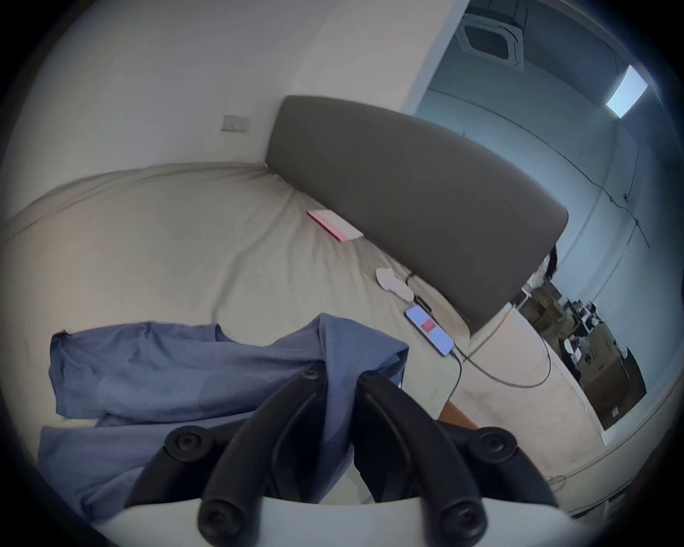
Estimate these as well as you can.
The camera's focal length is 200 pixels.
Tell me the distance from the viewpoint to the point at (466,162). (Unit: inches) Number only. -> 18
Which is closer to where the photo was taken from, the point at (404,151) or the point at (257,175)? -> point at (404,151)
Tell me: the point at (504,190) or the point at (488,390), which is nearer the camera? -> point at (504,190)
Kindly provide the distance between the point at (466,162) and the point at (488,390). (Unit: inches) Number only. -> 35
How much larger is the depth of the point at (198,168) than that of the point at (445,151)? (Unit: inches) Number only. -> 12
Using depth, how far is the point at (445,151) from the point at (257,175)? (Unit: inches) Number only. -> 36
